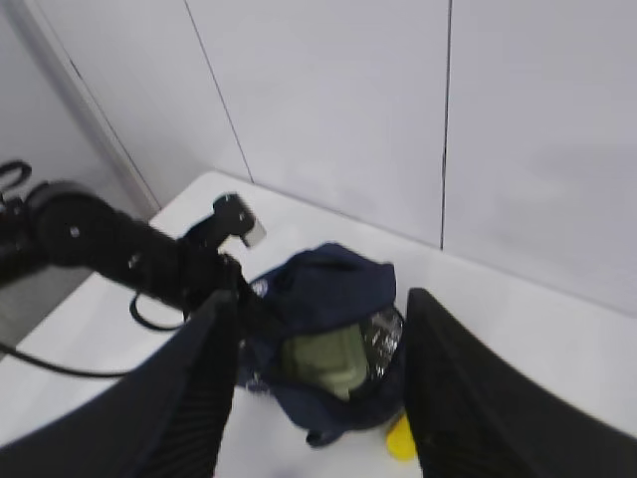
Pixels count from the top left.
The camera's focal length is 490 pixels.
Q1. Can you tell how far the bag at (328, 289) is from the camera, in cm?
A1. 50.0

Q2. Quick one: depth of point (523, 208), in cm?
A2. 62.0

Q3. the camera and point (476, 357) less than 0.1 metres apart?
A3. Yes

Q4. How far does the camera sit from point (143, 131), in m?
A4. 1.076

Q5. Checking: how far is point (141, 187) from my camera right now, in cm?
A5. 132.9

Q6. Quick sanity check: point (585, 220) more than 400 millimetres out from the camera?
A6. Yes

